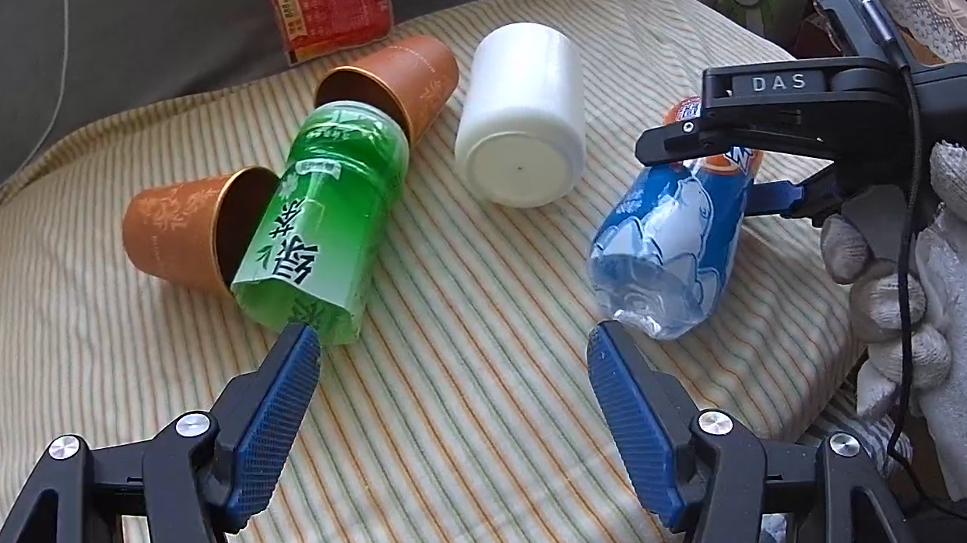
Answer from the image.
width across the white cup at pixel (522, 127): 7 cm
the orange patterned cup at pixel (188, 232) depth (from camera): 20 cm
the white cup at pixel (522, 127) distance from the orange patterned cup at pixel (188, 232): 17 cm
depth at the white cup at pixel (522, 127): 23 cm
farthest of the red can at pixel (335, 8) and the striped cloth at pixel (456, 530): the red can
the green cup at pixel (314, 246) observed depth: 20 cm
